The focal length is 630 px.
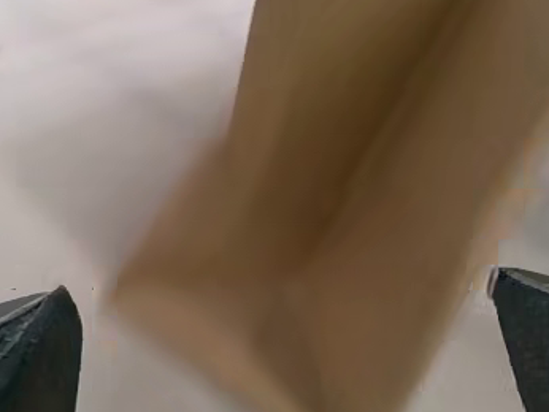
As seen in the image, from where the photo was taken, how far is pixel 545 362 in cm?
8.7

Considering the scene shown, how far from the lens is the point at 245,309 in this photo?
210mm

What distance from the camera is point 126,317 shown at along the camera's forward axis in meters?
0.195

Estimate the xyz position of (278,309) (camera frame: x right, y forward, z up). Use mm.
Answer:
(1, 213, -36)

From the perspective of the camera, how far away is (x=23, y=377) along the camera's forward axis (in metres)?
0.067

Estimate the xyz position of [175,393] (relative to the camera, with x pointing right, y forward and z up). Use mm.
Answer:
(-29, 179, -55)

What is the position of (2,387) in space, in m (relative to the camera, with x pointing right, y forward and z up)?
(-0.029, 0.063, -0.019)

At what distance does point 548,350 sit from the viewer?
0.087 m

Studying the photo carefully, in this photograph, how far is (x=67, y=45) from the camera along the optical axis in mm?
305

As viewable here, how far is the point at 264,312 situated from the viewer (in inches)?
8.33

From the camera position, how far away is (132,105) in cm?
28.3

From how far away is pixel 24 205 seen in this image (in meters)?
0.220
